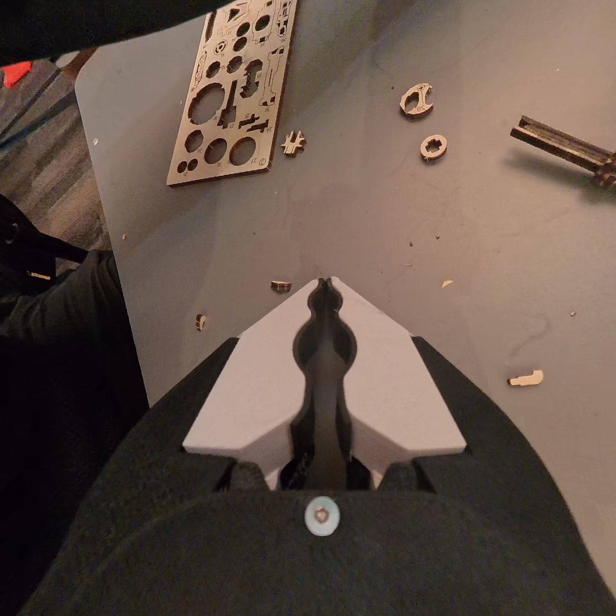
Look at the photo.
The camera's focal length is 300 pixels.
1. Is the spot at pixel (234,199) more than 50 cm from where the picture was taken? (yes/no)
no
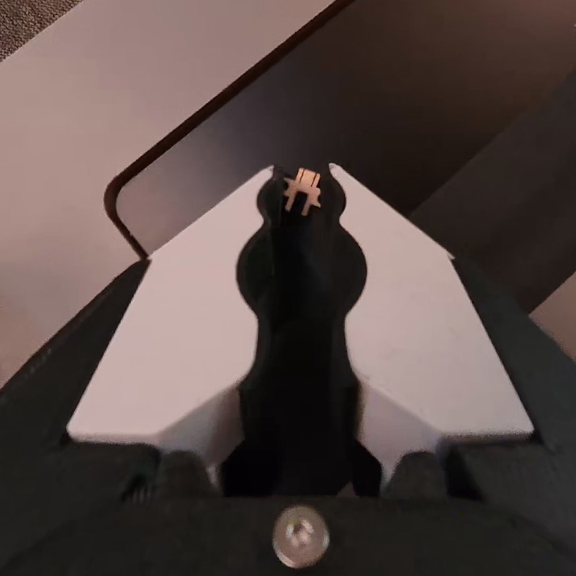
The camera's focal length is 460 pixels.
2. Is the spot at pixel (118,177) more than 35 cm from where the picture was taken? (yes/no)
no
